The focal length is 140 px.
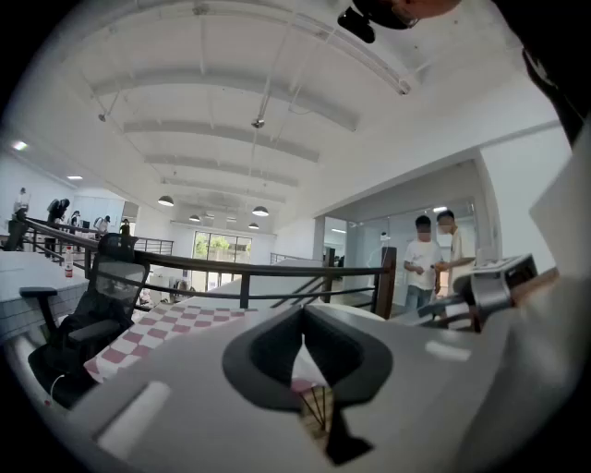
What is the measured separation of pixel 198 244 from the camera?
520.2 cm

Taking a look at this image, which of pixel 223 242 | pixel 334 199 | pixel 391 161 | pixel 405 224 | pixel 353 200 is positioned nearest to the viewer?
pixel 391 161

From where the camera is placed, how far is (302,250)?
4376mm

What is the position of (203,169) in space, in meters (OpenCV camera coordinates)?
(-3.006, -2.141, 3.714)

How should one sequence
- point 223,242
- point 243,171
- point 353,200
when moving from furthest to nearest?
point 223,242, point 243,171, point 353,200

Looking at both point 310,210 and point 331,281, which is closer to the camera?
point 331,281

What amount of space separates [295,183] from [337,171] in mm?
2117

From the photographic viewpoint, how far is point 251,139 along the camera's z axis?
2807 mm

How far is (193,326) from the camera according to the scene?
490 mm

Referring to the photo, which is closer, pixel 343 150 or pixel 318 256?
pixel 343 150

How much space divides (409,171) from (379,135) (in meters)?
0.876

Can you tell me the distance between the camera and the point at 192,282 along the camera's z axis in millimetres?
5068

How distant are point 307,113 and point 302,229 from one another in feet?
10.509

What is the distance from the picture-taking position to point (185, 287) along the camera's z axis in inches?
190.13

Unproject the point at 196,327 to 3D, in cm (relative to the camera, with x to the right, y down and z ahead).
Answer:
(-46.9, 42.3, 49.2)

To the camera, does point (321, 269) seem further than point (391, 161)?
No

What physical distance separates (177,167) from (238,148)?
2450mm

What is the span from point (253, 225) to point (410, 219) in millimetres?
5473

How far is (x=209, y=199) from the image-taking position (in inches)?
205.46

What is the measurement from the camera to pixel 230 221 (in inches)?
224.87

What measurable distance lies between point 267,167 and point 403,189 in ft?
11.941

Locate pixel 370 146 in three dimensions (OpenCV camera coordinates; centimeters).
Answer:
(116.9, -144.1, 185.4)

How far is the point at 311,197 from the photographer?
148.13 inches
